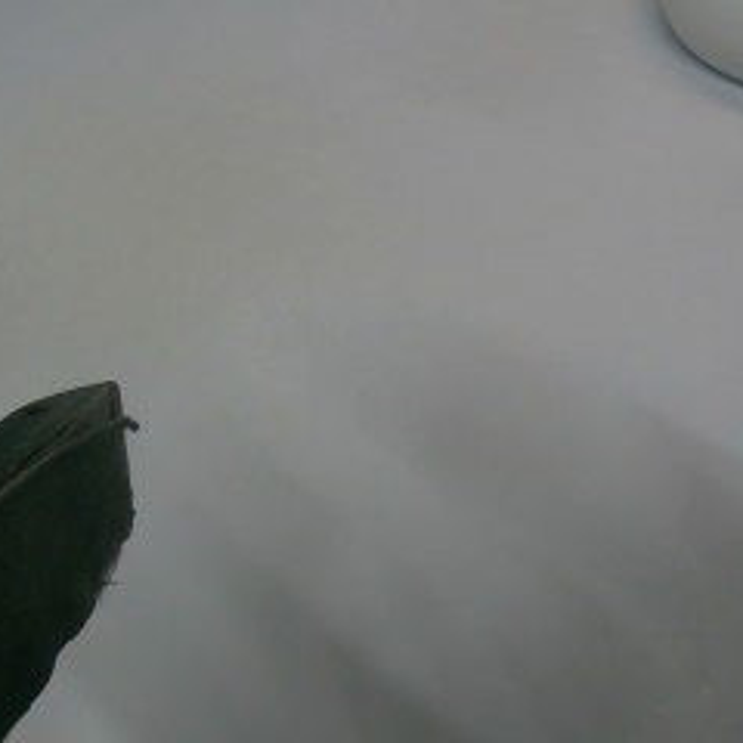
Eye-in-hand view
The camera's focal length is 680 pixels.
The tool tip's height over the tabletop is 36 mm.
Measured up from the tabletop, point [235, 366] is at 0 mm.
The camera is 130 mm above the tabletop.
